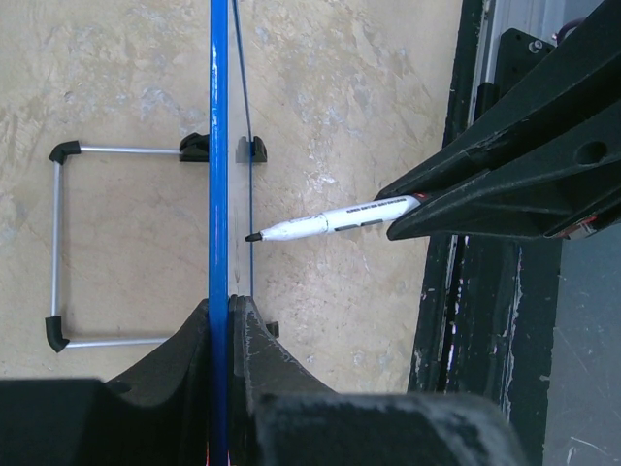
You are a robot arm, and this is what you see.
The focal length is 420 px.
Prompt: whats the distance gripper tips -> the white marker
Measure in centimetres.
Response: 8.5 centimetres

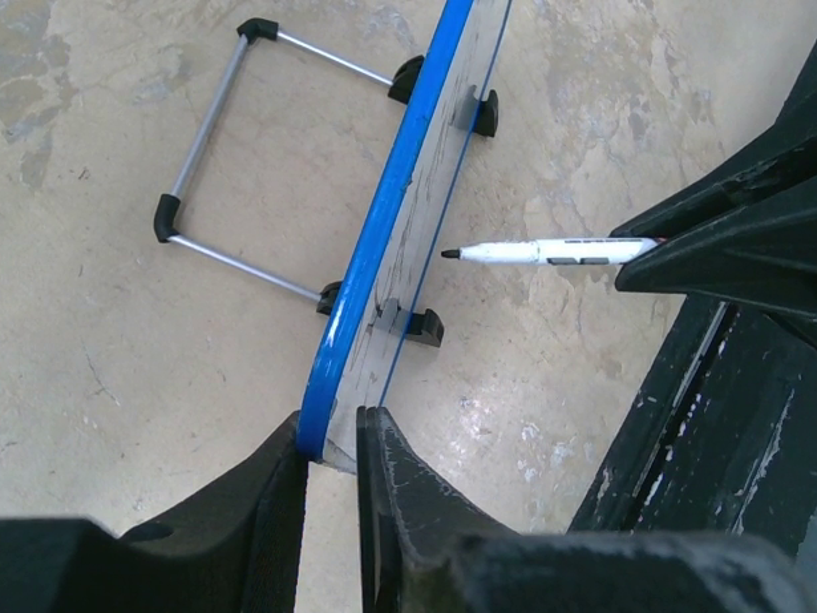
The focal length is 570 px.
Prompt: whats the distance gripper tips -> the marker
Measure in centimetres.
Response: 12.2 centimetres

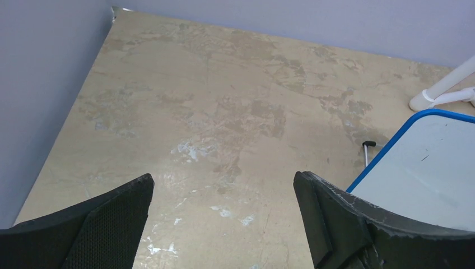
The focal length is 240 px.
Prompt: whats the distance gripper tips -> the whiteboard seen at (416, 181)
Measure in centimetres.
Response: 30.6 centimetres

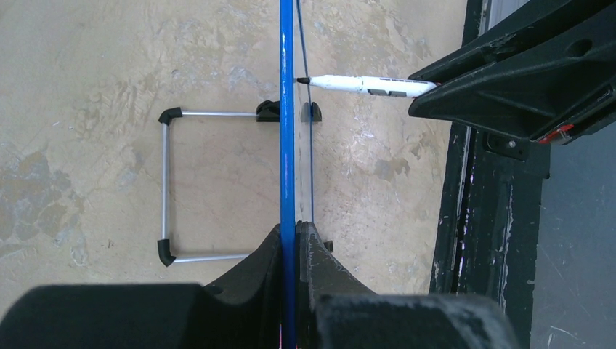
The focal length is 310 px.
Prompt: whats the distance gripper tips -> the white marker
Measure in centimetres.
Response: 9.3 centimetres

